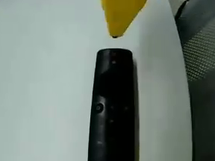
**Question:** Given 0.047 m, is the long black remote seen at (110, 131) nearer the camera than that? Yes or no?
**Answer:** No.

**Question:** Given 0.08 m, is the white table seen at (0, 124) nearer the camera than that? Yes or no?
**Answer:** No.

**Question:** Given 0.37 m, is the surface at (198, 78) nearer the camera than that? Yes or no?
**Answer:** Yes.

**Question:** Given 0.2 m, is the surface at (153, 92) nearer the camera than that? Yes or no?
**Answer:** Yes.

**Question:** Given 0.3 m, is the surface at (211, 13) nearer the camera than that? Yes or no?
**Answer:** Yes.

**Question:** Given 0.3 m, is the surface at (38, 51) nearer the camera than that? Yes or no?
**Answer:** Yes.

